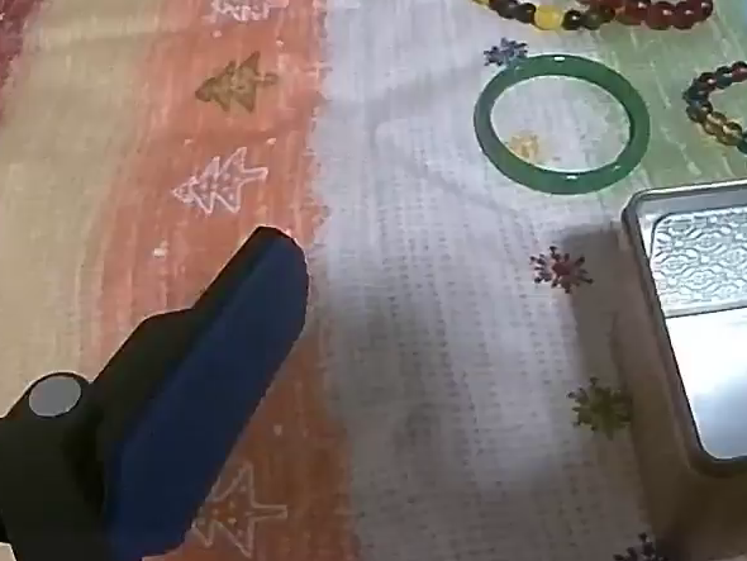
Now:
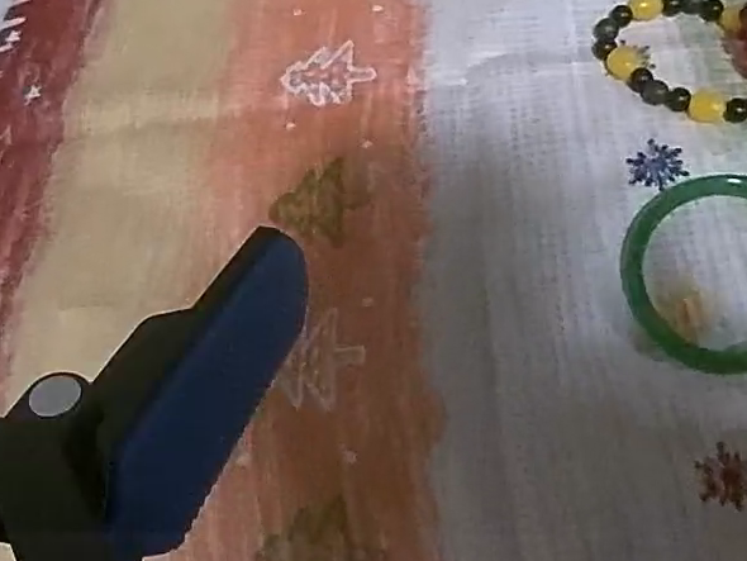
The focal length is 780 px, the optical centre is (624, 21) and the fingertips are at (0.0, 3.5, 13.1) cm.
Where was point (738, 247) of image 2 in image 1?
[570, 110]
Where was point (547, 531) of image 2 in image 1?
[406, 299]
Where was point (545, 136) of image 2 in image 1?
[419, 39]
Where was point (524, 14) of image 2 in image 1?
out of view
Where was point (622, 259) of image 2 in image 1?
[475, 114]
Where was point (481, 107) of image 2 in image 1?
[370, 21]
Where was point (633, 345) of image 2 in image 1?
[482, 171]
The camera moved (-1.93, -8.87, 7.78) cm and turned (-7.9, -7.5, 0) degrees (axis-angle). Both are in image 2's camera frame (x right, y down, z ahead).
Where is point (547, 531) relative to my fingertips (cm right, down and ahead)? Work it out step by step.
Same point in image 1: (406, 299)
Lens distortion: too large to triangulate
Depth ≈ 19.5 cm
Right of the camera ≈ -2.3 cm
Down from the camera ≈ 15.1 cm
From the fingertips = (right, down, depth) − fingertips = (-2.3, 15.1, 19.5) − (0.0, 3.5, 13.1) = (-2.3, 11.6, 6.4) cm
Would the fingertips close on that exact spot? no
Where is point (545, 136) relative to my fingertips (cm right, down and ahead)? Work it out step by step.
Same point in image 1: (419, 39)
Lens distortion: small
Corrected for the turn = (419, 39) rotated by (7.9, 7.5, 0) degrees = (524, -68)
Parallax in y = -68 − 136 = -204 px
Pixels from centre = -68 − 21 = -89 px
Depth = (focal length × move down − pixels from centre × move ahead) ÷ parallax = (780 × (-8.87) − (-89) × 7.78) ÷ (-204) = (-6918.6 − (-692.42)) ÷ (-204) = -6226.18 ÷ (-204) = 30.5 cm
Right of the camera = (x − centre x) × depth ÷ focal length = (545 − 624) × 30.5 ÷ 780 = -3.1 cm
Down from the camera = (y − centre y) × depth ÷ focal length = (136 − 21) × 30.5 ÷ 780 = 4.5 cm
From the fingertips = (right, down, depth) − fingertips = (-3.1, 4.5, 30.5) − (0.0, 3.5, 13.1) = (-3.1, 1.0, 17.4) cm
Would the fingertips close on that exact spot? no
